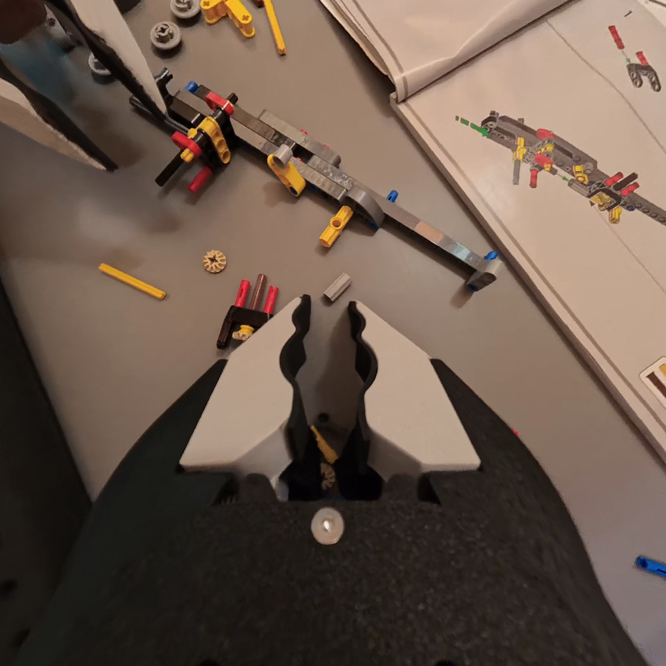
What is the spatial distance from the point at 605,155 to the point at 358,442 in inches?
8.31

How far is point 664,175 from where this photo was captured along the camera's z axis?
0.156 meters

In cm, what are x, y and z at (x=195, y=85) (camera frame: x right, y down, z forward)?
(-8.1, -14.6, 16.5)

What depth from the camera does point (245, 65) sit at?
0.570 feet

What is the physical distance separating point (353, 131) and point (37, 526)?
0.259 m

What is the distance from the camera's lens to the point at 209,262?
0.511 feet

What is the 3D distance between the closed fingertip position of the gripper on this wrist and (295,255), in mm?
36

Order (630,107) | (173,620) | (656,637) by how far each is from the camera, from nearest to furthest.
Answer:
(173,620) → (656,637) → (630,107)

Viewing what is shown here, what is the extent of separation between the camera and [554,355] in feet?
0.492

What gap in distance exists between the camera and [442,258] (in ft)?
0.516

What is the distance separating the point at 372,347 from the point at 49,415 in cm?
17.1

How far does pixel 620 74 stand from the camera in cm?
16.3

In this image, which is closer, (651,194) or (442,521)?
(442,521)

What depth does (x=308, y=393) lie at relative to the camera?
0.150 m

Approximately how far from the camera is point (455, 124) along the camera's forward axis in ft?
0.531

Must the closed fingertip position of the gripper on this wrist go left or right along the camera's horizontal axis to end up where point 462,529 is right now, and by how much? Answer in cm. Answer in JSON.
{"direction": "right", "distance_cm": 2.3}

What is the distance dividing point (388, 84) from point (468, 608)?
23.2cm

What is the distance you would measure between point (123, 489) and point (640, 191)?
0.855 ft

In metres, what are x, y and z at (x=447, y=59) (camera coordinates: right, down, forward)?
(0.064, -0.153, 0.156)

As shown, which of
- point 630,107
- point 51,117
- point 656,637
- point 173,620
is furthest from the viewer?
point 630,107

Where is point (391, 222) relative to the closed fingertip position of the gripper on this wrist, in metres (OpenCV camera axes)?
(0.035, -0.048, 0.008)

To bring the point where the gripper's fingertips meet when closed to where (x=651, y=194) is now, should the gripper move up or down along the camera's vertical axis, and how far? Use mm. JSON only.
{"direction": "up", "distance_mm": 62}

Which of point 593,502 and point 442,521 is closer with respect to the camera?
point 442,521

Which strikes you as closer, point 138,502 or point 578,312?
point 138,502

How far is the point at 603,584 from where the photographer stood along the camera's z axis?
0.136 m

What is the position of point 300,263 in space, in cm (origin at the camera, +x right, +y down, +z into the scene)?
(-1.8, -4.0, 15.9)

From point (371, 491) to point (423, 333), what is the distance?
0.283 ft
